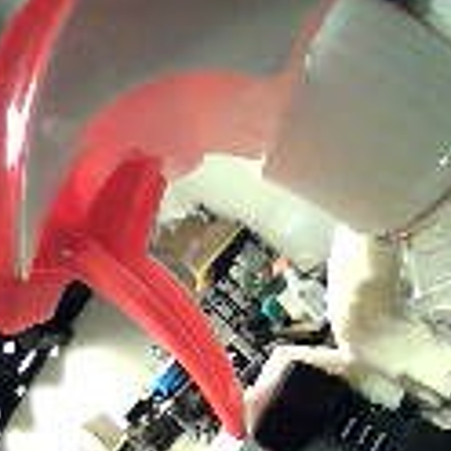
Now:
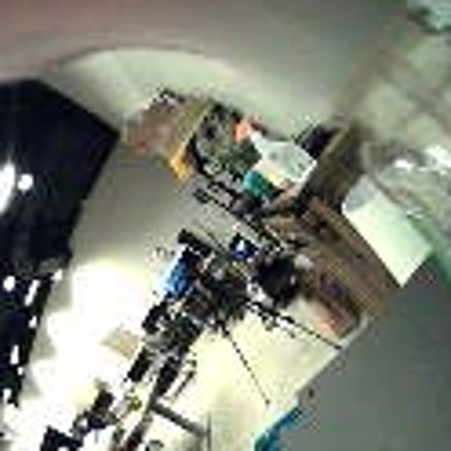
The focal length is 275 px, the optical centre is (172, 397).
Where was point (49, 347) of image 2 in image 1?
[29, 418]
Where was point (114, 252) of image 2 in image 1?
[115, 342]
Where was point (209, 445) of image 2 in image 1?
out of view
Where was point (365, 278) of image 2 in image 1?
hidden
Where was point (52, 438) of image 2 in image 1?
out of view
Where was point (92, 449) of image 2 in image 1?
out of view
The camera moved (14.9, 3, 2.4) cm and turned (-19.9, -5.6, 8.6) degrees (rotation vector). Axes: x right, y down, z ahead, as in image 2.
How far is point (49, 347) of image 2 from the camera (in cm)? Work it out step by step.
Same point in image 1: (29, 418)
Lens distortion: too large to triangulate
Depth ~ 588.1 cm
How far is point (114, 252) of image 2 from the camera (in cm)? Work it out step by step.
Same point in image 1: (115, 342)
Lens distortion: too large to triangulate
Depth ~ 495.0 cm
